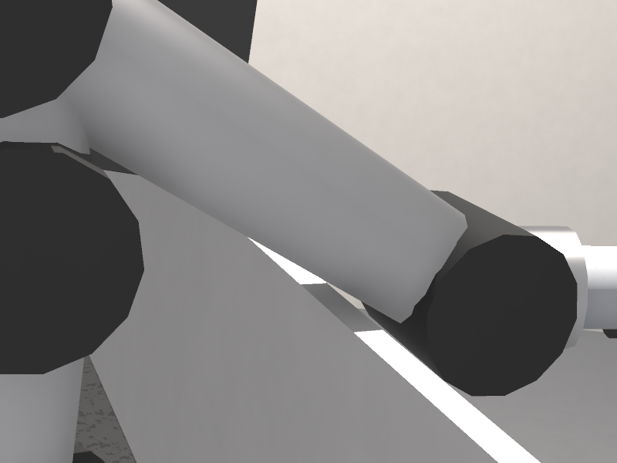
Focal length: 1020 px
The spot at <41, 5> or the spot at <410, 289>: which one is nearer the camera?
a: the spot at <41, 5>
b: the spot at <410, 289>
a: the spot at <41, 5>
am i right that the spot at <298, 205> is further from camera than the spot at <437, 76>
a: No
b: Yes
a: No
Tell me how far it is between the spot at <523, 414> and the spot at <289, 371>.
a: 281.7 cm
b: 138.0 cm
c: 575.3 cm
a: 281.7 cm
